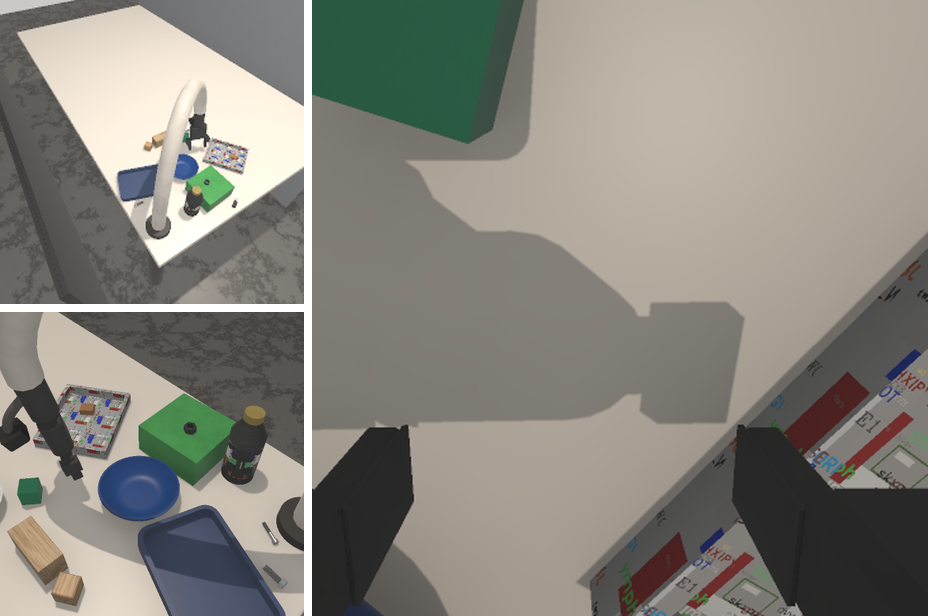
**Question:** Depth of the cube at pixel 389,45 from the viewer?
[A] 6.7 cm [B] 11.6 cm [C] 35.1 cm [D] 20.2 cm
**Answer:** A

**Question:** Depth of point 426,369 from the viewer?
[A] 11.8 cm [B] 5.5 cm [C] 2.6 cm
**Answer:** A

**Question:** Depth of point 452,539 from the viewer?
[A] 13.8 cm [B] 5.6 cm [C] 8.8 cm [D] 21.5 cm
**Answer:** A

**Question:** Depth of the tray at pixel 832,429 from the viewer?
[A] 6.2 cm [B] 11.2 cm
**Answer:** B

**Question:** Depth of point 700,251 from the viewer?
[A] 18.7 cm [B] 11.5 cm
**Answer:** B

**Question:** Depth of point 518,342 from the viewer?
[A] 5.0 cm [B] 7.7 cm [C] 11.8 cm
**Answer:** C

**Question:** If you measured straight from the tray at pixel 832,429 to the cube at pixel 389,45 with a ruler, what would you get?
[A] 4.4 cm [B] 15.9 cm [C] 10.4 cm [D] 6.8 cm
**Answer:** C

